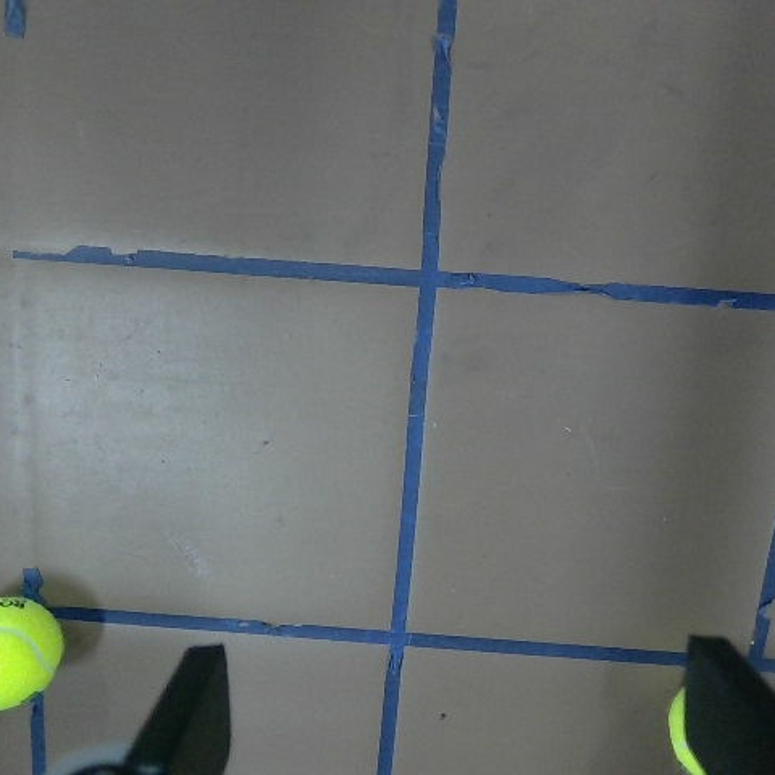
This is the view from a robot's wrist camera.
- How far ahead of your fingertips is the tennis ball at pixel <2, 649>, counting only the way the gripper faces?
- Around 10.7 inches to go.
- What left-right shift would put the TCP in line with the tennis ball at pixel <2, 649>?
- About 9.7 inches to the left.
